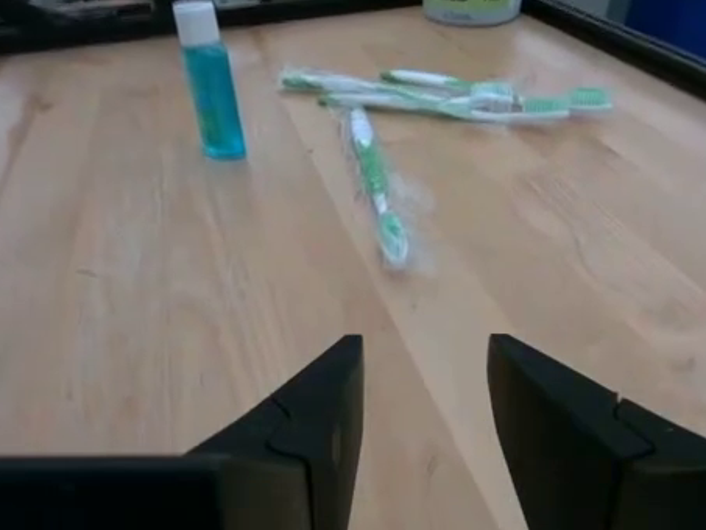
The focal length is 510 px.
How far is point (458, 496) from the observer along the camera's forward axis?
0.162 meters

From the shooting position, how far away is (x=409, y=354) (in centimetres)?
20.6

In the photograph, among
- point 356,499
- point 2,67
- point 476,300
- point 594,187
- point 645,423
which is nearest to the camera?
point 645,423

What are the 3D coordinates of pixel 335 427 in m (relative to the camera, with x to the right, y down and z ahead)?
(-0.002, 0.023, 0.070)

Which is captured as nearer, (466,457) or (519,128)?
(466,457)

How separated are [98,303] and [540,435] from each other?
218mm

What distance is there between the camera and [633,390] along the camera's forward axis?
0.187m

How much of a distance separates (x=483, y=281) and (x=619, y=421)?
0.173m

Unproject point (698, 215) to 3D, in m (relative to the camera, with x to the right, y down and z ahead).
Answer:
(0.189, -0.027, 0.265)

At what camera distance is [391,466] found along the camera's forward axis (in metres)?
0.171

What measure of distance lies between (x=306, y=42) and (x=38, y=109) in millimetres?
244

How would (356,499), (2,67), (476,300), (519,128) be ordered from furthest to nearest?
(2,67) → (519,128) → (476,300) → (356,499)

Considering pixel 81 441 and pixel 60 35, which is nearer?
pixel 81 441

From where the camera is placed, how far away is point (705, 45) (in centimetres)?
231.0

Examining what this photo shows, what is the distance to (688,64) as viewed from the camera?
383 millimetres

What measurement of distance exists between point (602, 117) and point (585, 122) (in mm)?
17

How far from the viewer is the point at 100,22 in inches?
20.21

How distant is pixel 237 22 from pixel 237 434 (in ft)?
1.869

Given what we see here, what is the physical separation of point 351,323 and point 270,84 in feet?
0.911

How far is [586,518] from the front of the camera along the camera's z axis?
0.212 ft

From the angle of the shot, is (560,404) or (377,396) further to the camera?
(377,396)

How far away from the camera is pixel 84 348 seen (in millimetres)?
218

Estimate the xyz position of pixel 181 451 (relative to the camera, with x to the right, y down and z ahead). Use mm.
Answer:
(-60, 66, 179)
